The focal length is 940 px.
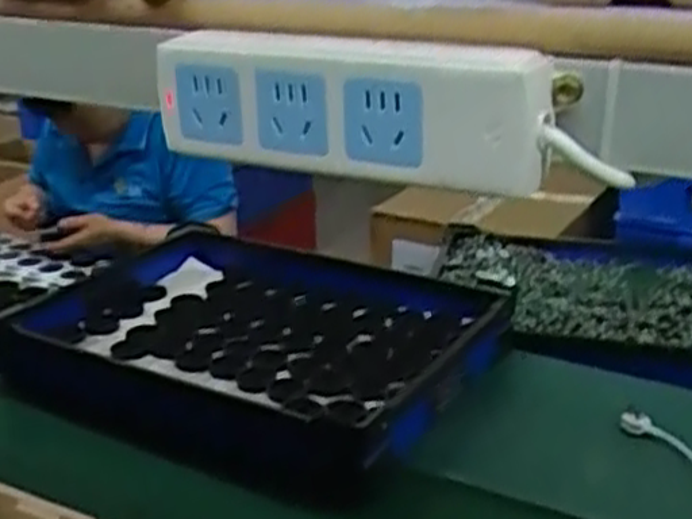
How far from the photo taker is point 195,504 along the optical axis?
3.876 ft

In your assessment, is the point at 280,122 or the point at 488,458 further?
the point at 488,458

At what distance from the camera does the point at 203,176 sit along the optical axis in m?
1.675

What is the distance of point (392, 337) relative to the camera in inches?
53.27

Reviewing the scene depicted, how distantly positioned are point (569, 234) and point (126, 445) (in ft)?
3.243

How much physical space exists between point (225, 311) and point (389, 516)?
443 mm

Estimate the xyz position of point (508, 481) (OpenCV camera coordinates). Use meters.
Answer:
(0.198, 0.270, 1.148)

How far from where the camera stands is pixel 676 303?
146.1cm

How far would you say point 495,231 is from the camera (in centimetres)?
182.2

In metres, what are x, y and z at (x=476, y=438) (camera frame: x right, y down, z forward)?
(0.164, 0.225, 1.185)

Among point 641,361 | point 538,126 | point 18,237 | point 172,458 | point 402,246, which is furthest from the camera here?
point 402,246

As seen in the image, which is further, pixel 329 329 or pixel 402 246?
pixel 402 246

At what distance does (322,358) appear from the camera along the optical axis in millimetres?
1326

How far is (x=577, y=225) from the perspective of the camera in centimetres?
186.0

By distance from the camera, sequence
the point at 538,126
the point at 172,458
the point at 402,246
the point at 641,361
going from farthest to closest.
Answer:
the point at 402,246, the point at 641,361, the point at 172,458, the point at 538,126

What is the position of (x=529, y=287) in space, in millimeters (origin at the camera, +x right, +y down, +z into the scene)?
(298, 45, 1538)

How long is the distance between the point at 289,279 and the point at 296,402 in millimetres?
357

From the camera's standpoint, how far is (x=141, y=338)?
1.373m

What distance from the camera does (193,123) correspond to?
0.405m

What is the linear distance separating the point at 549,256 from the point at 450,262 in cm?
17.7

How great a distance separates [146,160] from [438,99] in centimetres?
142.6

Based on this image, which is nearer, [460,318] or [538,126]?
[538,126]

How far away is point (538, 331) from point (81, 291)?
0.685 meters
